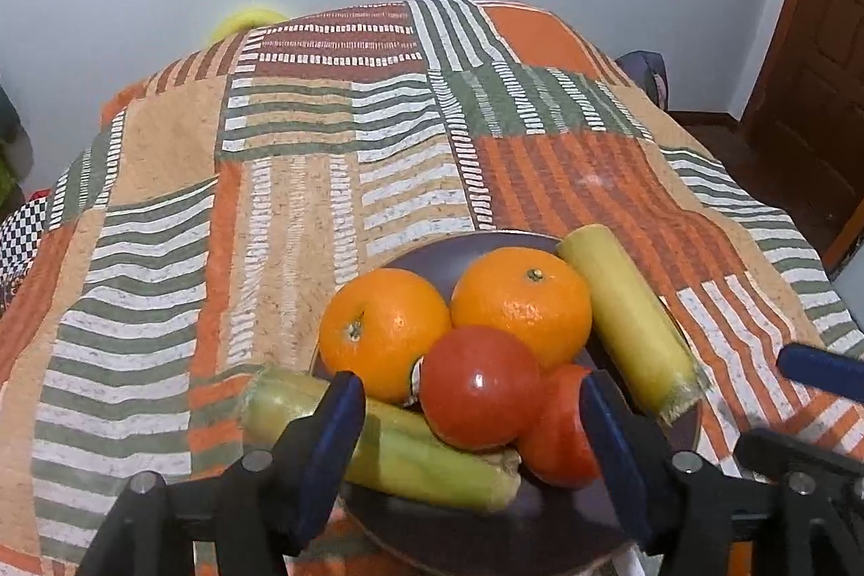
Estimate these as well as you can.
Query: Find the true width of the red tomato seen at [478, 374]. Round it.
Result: 4cm
